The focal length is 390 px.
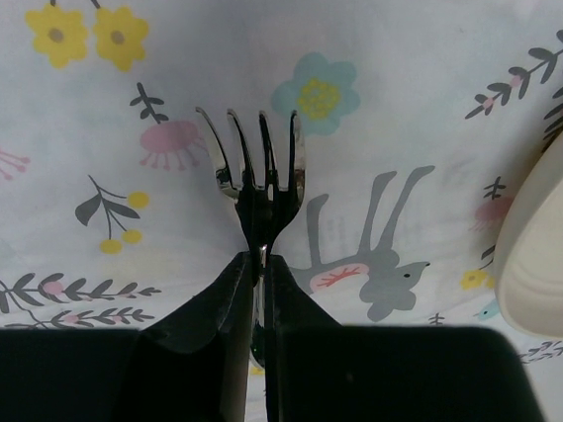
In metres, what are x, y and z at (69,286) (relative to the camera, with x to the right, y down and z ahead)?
(-0.084, 0.030, 0.151)

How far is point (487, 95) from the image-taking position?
0.402 ft

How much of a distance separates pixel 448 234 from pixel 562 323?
10.9 cm

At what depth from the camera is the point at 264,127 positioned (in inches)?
4.35

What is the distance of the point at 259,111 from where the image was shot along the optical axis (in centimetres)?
11.3

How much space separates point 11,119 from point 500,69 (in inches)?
5.56

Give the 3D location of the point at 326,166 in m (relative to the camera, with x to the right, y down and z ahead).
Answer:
(0.015, -0.015, 0.131)

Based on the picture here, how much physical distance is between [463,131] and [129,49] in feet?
0.349

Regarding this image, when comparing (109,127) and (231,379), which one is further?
(109,127)

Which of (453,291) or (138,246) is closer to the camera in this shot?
(138,246)

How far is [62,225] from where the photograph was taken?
130mm

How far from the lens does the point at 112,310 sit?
16.7cm

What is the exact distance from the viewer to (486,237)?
17.4 centimetres

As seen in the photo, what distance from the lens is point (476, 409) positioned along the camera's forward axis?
30 millimetres

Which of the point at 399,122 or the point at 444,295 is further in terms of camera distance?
the point at 444,295

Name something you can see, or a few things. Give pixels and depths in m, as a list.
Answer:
- metal fork [255, 204]: 0.117 m

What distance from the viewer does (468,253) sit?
7.10 inches

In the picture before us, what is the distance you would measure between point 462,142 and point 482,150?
0.010 m
